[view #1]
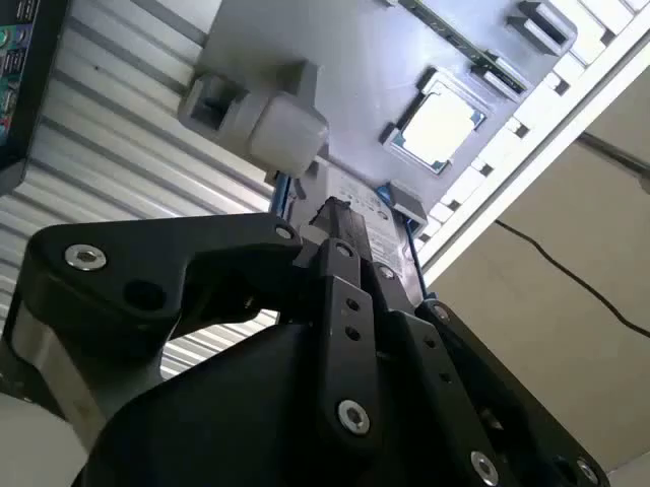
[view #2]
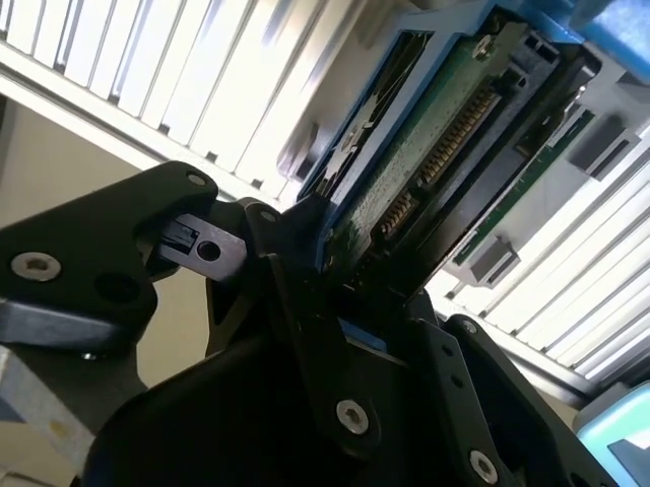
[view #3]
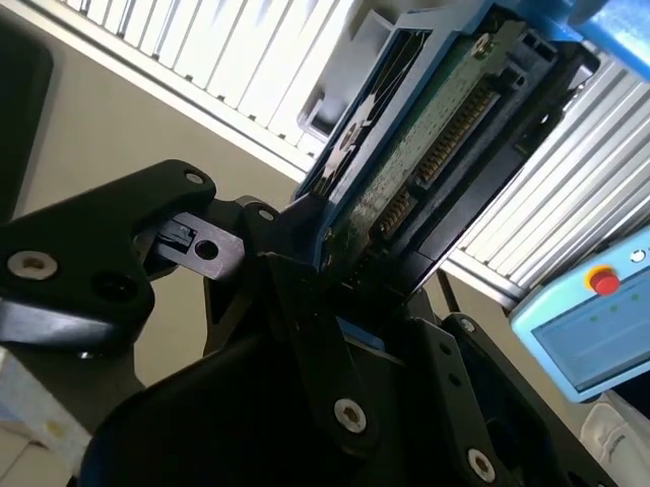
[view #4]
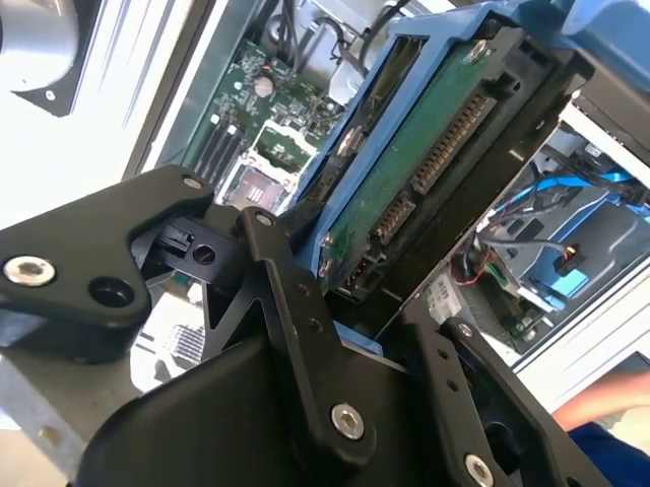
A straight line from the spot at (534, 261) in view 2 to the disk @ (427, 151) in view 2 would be 28.4 centimetres long.
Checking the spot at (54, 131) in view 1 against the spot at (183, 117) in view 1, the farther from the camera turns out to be the spot at (54, 131) in view 1.
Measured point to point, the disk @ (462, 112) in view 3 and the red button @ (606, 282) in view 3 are 49.8 centimetres apart.
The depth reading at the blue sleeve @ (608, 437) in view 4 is 96.0 centimetres.
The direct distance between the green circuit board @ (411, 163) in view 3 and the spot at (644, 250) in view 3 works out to 52.4 centimetres.
